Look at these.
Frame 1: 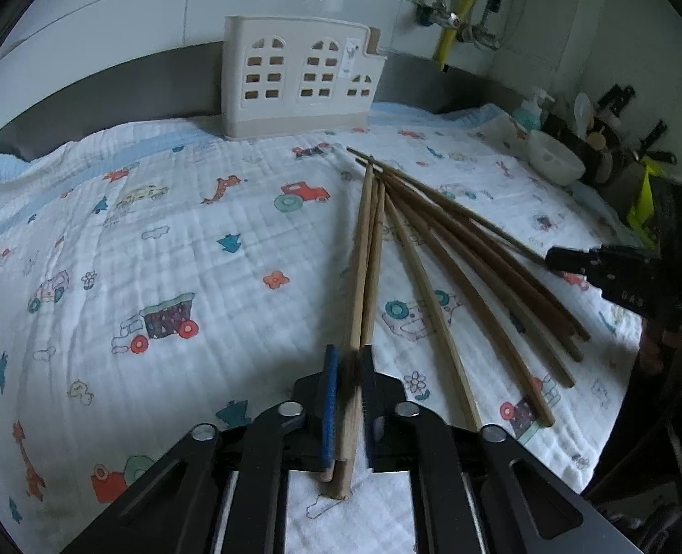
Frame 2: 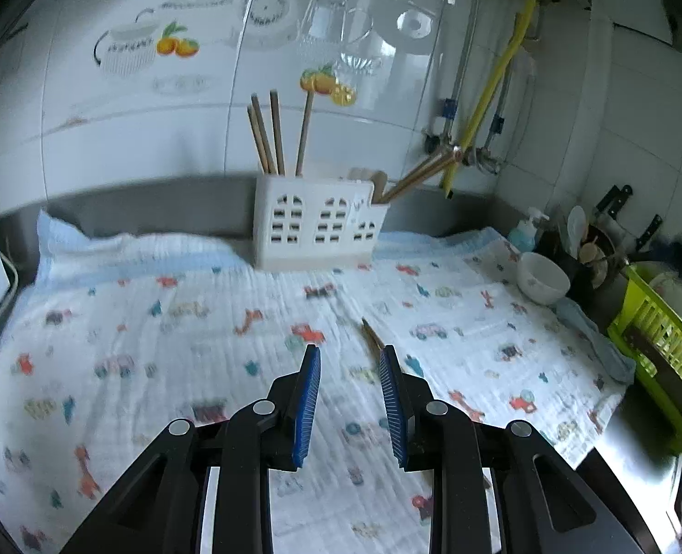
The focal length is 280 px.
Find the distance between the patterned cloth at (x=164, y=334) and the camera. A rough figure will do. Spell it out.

twenty-six centimetres

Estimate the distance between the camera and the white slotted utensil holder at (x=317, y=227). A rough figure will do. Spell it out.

thirty-eight centimetres

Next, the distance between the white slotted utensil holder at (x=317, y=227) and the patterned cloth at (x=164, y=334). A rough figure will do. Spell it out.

twenty-four centimetres

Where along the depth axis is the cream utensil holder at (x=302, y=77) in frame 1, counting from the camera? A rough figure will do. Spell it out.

twenty-four centimetres

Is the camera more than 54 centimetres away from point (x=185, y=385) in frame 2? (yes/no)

no

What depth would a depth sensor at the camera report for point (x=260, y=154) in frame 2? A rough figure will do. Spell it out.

twenty-nine centimetres

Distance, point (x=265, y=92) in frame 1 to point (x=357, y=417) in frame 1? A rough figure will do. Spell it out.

thirty centimetres

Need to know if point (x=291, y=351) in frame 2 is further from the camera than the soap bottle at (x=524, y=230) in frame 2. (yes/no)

no

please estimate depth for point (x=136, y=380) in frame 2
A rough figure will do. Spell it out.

twenty-one centimetres

